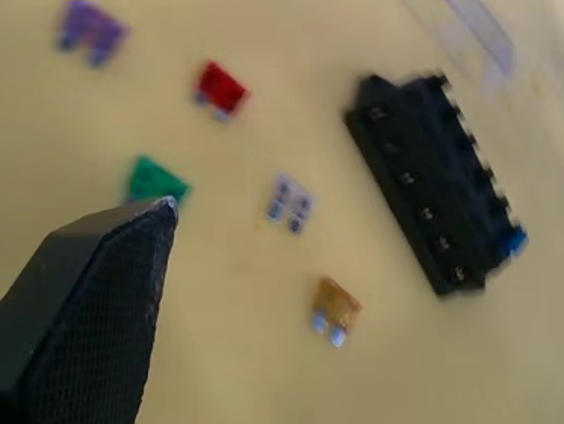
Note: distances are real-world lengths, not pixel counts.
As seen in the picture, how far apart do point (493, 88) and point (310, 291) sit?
0.757 ft

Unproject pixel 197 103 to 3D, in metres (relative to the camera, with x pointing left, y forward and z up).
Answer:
(0.031, 0.220, 0.040)

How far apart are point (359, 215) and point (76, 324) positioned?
19.8 centimetres

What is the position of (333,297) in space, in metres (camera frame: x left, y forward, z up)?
(-0.020, 0.227, -0.032)

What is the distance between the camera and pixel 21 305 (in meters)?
0.066

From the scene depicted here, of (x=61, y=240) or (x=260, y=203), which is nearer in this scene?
(x=61, y=240)

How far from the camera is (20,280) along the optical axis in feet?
0.229

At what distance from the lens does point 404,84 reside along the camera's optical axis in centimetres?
25.8

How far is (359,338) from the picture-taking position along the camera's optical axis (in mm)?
228

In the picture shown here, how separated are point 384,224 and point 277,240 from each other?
0.211ft

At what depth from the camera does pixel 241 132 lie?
0.230 metres

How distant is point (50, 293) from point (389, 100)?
209mm

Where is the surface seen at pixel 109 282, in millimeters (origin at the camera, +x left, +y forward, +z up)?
(21, 75, -8)

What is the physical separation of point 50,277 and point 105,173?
4.77 inches

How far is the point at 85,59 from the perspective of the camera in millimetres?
195

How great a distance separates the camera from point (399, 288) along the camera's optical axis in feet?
0.835

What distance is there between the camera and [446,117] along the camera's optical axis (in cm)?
26.7

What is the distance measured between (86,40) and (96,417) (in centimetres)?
15.5

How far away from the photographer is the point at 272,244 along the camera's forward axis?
0.718ft

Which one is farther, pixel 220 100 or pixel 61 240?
pixel 220 100
